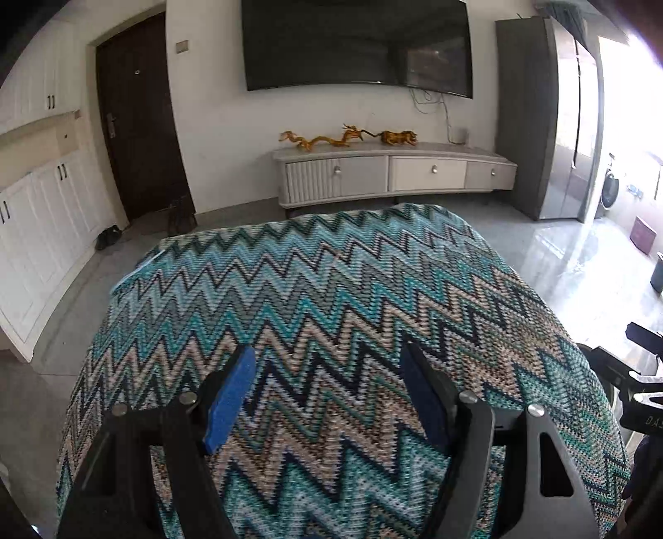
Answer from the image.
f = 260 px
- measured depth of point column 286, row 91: 1.17 m
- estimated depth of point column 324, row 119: 1.32 m
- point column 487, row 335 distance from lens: 0.22 m
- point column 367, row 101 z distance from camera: 1.30 m
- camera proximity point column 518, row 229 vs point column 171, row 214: point column 518, row 229
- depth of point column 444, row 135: 1.53 m
